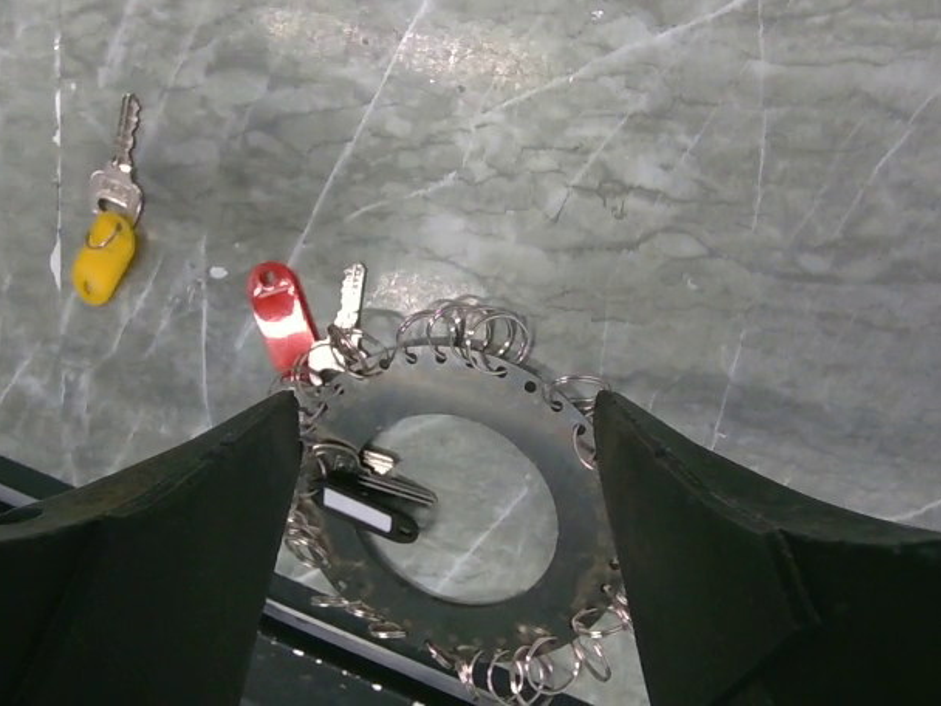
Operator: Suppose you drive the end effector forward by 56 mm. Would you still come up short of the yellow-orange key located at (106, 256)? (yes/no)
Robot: Yes.
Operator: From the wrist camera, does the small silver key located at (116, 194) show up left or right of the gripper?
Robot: Left.
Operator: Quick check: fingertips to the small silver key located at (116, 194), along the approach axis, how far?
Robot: 0.12 m.
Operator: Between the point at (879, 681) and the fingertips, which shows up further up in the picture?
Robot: The fingertips.
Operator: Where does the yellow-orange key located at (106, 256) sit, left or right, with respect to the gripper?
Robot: Left.
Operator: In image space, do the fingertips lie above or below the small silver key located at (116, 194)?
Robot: Below.
